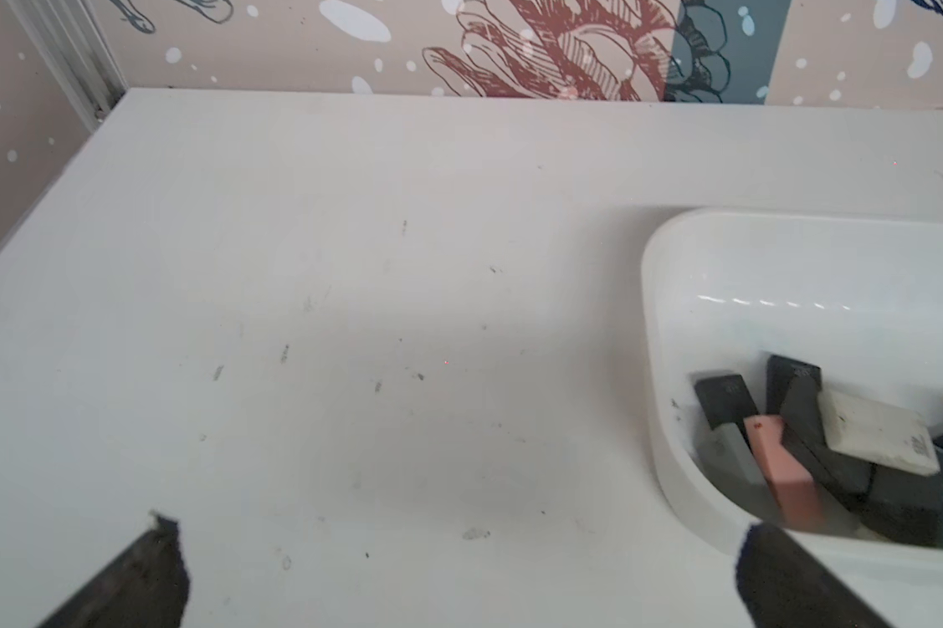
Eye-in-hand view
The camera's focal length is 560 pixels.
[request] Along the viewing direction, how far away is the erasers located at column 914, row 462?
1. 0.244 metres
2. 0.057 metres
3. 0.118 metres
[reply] 1.
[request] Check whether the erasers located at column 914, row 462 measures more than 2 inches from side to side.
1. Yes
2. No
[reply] 2.
